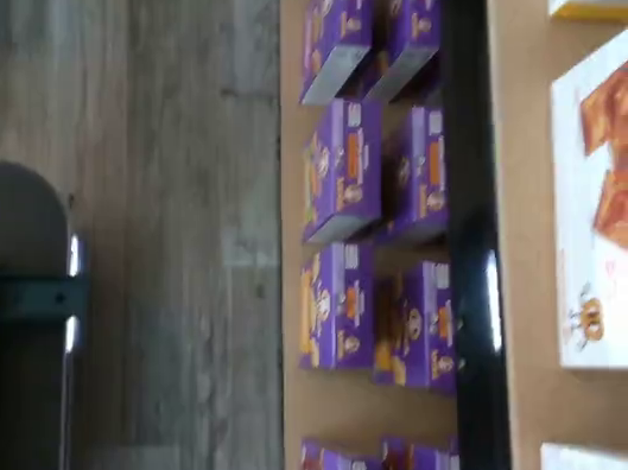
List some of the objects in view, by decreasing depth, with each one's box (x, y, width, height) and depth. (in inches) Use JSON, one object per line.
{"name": "purple snack box", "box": [376, 107, 72, 136], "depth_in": 32.6}
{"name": "purple snack box", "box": [303, 100, 79, 143], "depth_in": 32.3}
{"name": "purple snack box", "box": [392, 262, 64, 132], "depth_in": 31.7}
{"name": "purple snack box", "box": [300, 243, 74, 126], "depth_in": 31.3}
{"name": "white snack box", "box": [551, 31, 77, 338], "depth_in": 12.4}

